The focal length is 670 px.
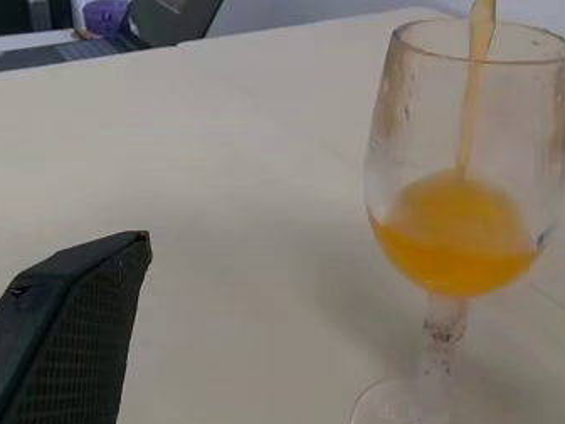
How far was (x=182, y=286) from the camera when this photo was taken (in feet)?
1.234

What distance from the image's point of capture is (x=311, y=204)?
17.89 inches

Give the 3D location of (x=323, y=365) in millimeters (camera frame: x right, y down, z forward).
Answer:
(20, 74, 322)

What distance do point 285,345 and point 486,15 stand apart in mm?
187

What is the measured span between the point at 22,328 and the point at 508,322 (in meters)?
0.318

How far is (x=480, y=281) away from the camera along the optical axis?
245 millimetres

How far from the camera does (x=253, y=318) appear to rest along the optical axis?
1.157 ft

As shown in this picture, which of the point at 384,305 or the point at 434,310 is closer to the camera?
the point at 434,310

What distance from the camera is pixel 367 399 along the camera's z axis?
30.3 centimetres

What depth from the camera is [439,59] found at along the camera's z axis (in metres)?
0.201

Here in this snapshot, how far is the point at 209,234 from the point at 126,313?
329mm

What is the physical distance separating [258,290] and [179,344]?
0.058 meters

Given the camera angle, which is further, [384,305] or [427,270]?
[384,305]

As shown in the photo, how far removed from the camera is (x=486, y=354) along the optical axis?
328mm

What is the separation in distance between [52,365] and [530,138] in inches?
7.12

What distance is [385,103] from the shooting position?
0.731 ft

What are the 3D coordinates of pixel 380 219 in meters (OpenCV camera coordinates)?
(0.036, 0.003, 0.243)

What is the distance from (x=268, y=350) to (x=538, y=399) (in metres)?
0.129

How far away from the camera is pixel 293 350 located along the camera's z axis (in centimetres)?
33.2

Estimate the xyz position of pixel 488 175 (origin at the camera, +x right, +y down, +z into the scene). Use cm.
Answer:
(6.8, -1.2, 21.6)
